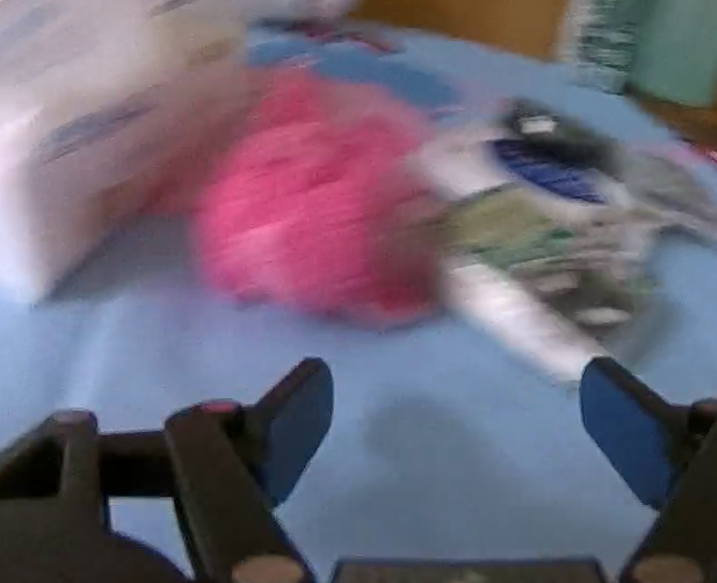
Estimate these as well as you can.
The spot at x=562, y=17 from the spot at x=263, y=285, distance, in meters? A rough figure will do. Best guess: 0.41 meters.
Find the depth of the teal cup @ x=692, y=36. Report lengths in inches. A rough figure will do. The camera is 16 inches from the teal cup @ x=692, y=36.
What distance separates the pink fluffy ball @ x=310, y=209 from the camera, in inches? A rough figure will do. Around 7 inches.
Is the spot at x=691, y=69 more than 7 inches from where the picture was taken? Yep.
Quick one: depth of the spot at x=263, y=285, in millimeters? It's about 187 millimeters away.
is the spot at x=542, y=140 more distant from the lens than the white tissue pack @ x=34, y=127 Yep.
